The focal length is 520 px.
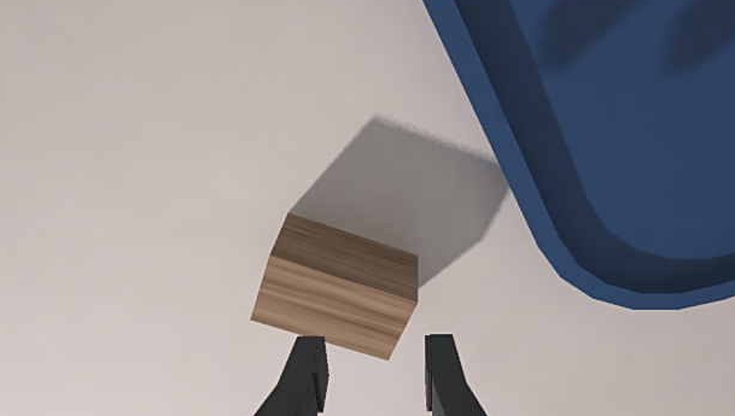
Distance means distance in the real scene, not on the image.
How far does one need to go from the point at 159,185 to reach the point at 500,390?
0.170 meters

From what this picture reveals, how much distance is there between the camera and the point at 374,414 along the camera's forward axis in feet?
0.818

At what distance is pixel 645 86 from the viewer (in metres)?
0.160

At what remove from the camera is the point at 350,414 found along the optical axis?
0.822 feet

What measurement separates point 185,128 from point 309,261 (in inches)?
2.49

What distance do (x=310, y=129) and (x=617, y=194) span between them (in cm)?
11.0

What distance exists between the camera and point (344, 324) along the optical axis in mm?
185

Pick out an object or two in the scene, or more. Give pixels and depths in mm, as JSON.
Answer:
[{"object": "block", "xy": [337, 287], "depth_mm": 177}]

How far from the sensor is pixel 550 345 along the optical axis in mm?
219

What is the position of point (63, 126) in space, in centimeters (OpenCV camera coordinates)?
(-10.6, -2.8, 18.8)

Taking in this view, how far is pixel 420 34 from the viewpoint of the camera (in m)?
0.162

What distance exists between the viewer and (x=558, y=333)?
0.216 metres

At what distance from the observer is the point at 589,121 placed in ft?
0.549

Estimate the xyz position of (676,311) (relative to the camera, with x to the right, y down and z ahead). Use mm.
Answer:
(126, 42, 205)

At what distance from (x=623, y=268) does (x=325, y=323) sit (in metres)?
0.114
